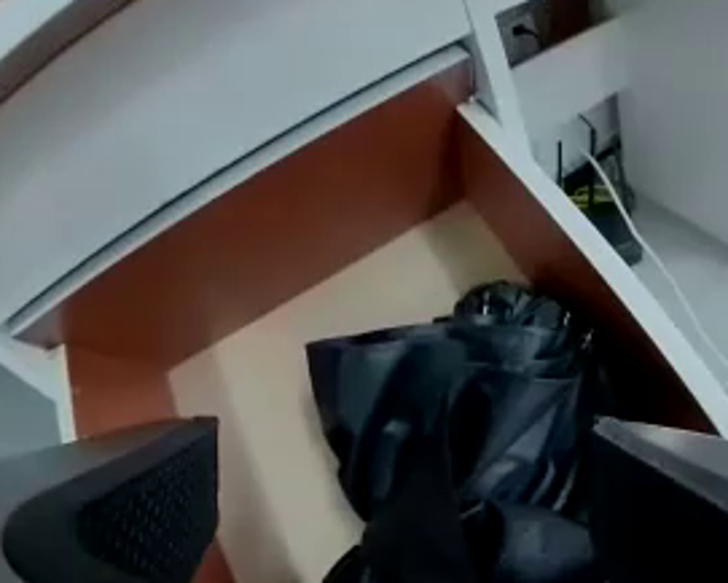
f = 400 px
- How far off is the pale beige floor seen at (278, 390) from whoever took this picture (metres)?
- Around 0.288 metres
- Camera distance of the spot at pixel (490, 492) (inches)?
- Around 6.3 inches
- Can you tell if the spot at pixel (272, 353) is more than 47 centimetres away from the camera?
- No
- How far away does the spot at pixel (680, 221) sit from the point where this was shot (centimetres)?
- Around 72.8 centimetres
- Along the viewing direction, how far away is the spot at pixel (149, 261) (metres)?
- Around 0.202 metres
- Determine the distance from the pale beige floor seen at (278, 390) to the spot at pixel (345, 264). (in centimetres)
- Around 10.0 centimetres
